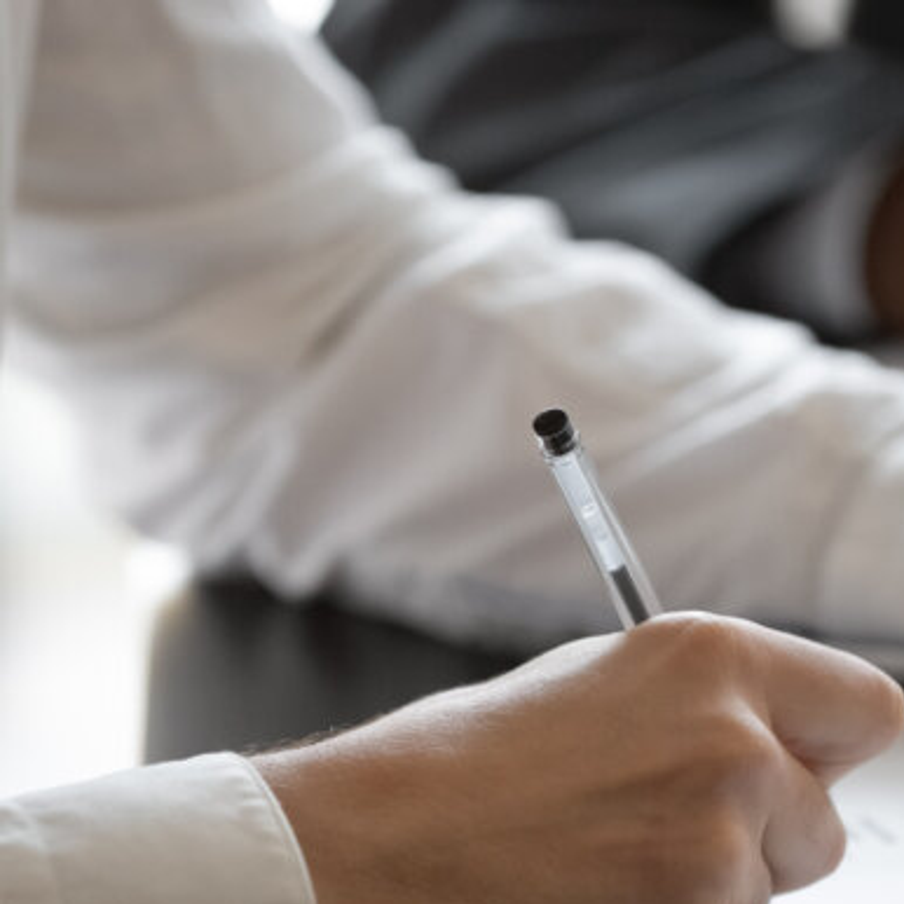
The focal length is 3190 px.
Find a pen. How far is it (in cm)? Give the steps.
Location: (596, 518)
Edge pixels: (544, 413), (645, 619)
Apparent size = √((645 − 544)² + (619 − 413)²) = 229 px
Physical size ≈ 4.8 cm
Depth = focal length × physical size / apparent size = 3190 × 4.8 / 229 = 66.9 cm
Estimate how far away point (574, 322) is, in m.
0.858
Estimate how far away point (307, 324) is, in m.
0.896
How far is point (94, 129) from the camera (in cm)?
88.5
